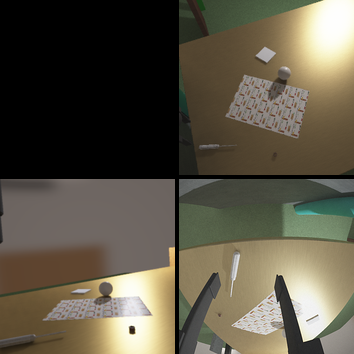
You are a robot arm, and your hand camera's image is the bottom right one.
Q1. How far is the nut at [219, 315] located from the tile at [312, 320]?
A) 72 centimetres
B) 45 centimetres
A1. B)

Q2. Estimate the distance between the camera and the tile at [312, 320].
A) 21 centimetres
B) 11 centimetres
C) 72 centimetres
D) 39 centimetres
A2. D)

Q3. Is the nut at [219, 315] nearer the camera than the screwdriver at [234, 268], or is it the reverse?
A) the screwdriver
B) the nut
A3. A)

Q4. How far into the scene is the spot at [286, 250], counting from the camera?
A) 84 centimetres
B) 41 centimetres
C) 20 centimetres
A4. C)

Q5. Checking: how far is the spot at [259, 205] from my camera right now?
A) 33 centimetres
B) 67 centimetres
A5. B)

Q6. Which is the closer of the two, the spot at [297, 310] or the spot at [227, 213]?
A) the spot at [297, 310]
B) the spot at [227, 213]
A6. A)

